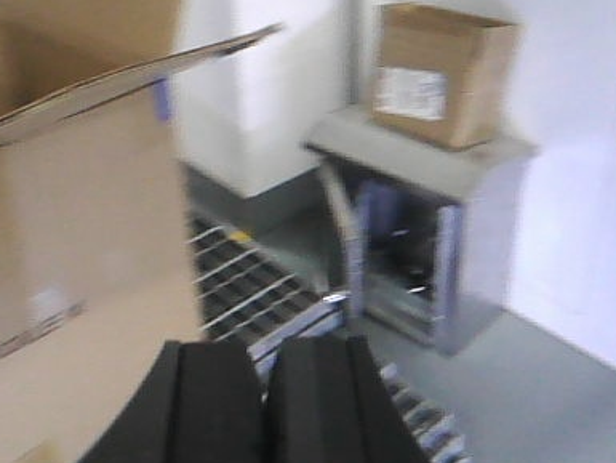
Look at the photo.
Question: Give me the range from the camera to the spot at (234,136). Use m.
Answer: 1.747 m

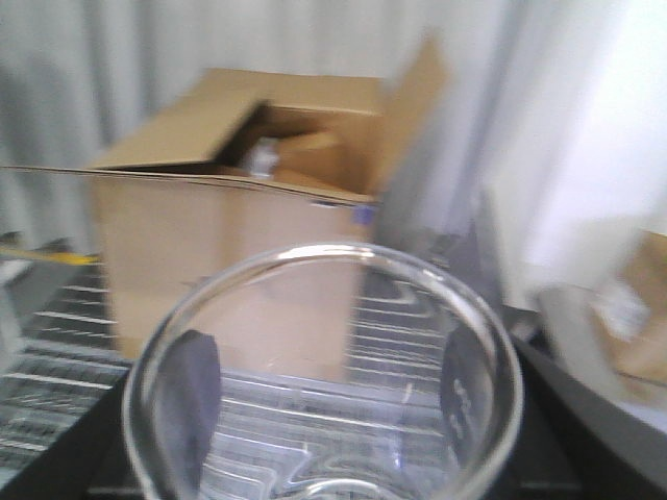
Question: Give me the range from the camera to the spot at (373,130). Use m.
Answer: 1.276 m

